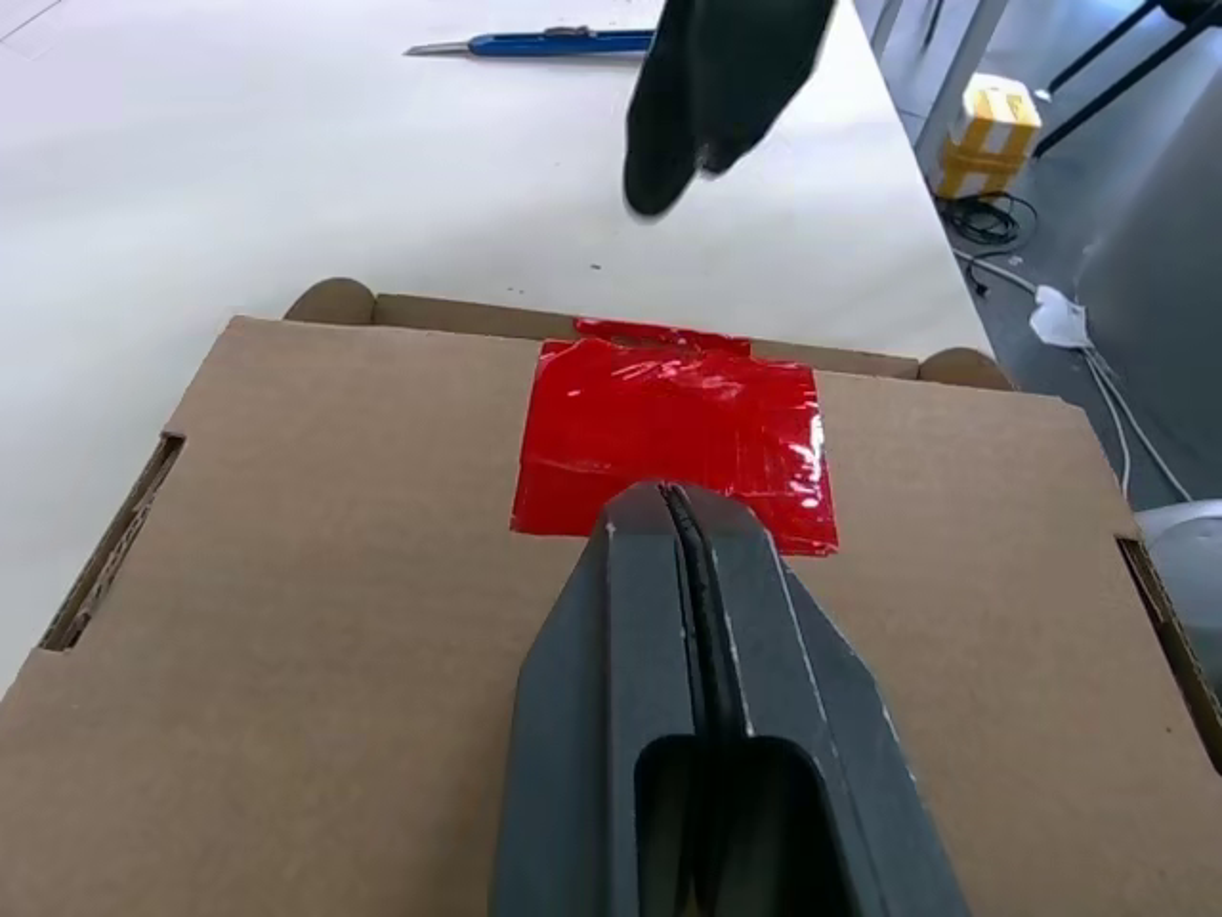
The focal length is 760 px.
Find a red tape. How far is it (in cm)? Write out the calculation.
Pixel: (722, 421)
Endpoints: (526, 433), (823, 456)
Span in pixels = √((823 − 526)² + (456 − 433)²) = 298 px
True span ≈ 4.6 cm
Depth = focal length × true span / span in pixels = 760 × 4.6 / 298 = 11.7 cm
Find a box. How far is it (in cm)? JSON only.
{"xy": [256, 715], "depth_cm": 8.7}
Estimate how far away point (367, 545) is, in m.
0.101
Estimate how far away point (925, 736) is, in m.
0.092
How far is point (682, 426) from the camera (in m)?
0.117
